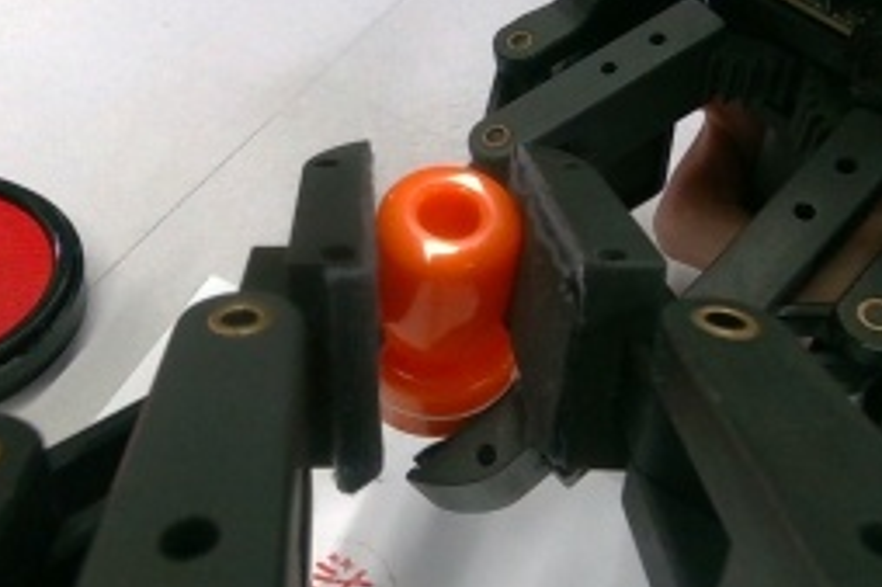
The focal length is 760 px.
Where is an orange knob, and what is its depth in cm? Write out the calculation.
Location: (446, 210)
Edge pixels: (449, 168), (449, 432)
Apparent size = 432 - 168 = 264 px
Real size: about 3.7 cm
Depth = focal length * real size / apparent size = 760 * 3.7 / 264 = 10.7 cm
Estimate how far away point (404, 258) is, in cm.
9.6
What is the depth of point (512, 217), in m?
0.099
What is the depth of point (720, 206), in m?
0.162
